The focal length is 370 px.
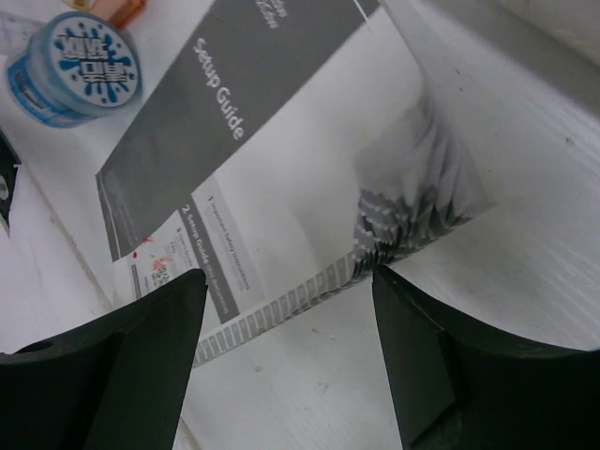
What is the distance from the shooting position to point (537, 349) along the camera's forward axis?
0.068m

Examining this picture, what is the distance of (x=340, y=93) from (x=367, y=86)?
0.015 m

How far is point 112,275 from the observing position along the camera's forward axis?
0.338 metres

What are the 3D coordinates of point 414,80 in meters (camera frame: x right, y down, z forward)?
(0.050, -0.065, 0.163)

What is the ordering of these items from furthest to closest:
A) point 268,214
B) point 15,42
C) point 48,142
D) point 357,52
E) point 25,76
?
point 48,142, point 15,42, point 25,76, point 268,214, point 357,52

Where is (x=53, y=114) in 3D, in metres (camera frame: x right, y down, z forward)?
(-0.178, -0.081, 0.263)

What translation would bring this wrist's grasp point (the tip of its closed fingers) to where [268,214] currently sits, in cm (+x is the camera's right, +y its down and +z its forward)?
(-1.5, -2.7, 7.4)

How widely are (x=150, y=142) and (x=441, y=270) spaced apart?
8.80 inches

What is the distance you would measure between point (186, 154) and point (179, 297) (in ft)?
0.533

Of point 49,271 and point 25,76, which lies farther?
point 49,271

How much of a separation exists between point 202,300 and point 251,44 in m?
0.149

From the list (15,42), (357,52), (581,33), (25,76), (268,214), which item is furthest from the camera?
(15,42)

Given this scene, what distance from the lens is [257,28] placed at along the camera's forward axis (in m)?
0.207

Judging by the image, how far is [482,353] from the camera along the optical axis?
0.063m

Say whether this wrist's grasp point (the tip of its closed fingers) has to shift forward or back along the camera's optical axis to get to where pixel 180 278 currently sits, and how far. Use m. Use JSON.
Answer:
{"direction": "back", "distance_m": 0.020}

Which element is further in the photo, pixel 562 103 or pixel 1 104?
pixel 1 104

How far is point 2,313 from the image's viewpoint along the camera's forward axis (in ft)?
1.743

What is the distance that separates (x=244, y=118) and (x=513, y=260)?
0.162 m

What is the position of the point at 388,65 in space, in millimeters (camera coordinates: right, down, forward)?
(40, -74, 169)

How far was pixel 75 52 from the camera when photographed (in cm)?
24.2

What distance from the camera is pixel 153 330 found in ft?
0.317

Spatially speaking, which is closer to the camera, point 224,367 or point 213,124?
point 213,124

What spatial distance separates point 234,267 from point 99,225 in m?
0.171

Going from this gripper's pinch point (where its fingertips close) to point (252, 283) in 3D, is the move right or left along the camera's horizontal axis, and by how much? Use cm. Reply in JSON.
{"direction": "left", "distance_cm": 2.7}

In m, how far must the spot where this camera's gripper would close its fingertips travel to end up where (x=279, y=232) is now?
0.073

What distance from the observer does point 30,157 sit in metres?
0.402

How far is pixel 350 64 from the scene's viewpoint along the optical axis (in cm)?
17.9
